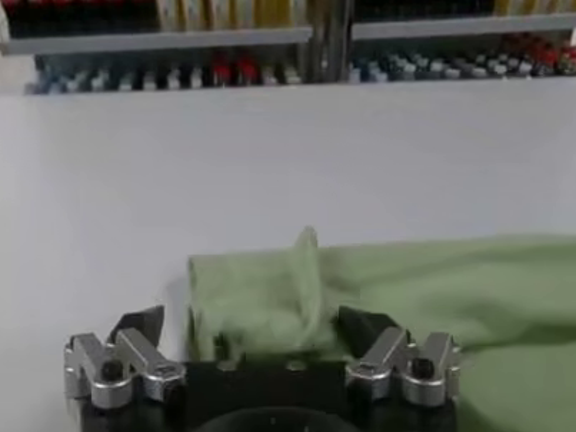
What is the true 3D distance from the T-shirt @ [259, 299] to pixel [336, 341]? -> 0.046 meters
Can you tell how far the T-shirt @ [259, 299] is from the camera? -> 0.259 meters
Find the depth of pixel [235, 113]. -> 0.520 meters
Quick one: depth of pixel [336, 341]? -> 0.254 meters
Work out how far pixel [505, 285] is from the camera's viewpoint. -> 0.277 meters
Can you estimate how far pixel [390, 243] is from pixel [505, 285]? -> 0.067 meters
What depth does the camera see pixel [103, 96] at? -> 0.552 meters
